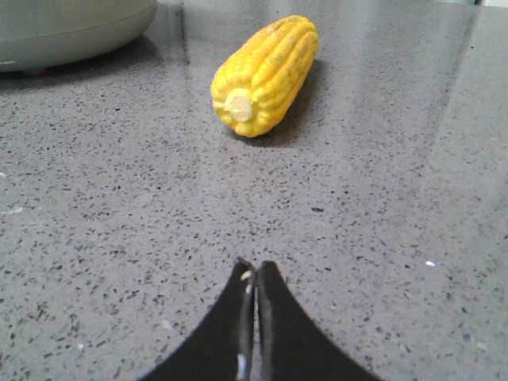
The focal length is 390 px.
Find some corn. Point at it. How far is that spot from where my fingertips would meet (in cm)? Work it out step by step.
Where the fingertips would meet: pixel (259, 287), depth ≈ 11.7 cm
Corn: pixel (255, 87), depth ≈ 22.6 cm
Ahead = object depth - fingertip depth = 22.6 - 11.7 = 10.9 cm
Right of the fingertips ≈ -0.2 cm
Down from the fingertips ≈ -8.7 cm
Total distance = √(ahead² + right² + down²) = √(10.9² + (-0.2)² + (-8.7)²) = 13.9 cm
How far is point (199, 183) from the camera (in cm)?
21.2
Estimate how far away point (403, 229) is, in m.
0.189
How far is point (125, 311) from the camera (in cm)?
14.9
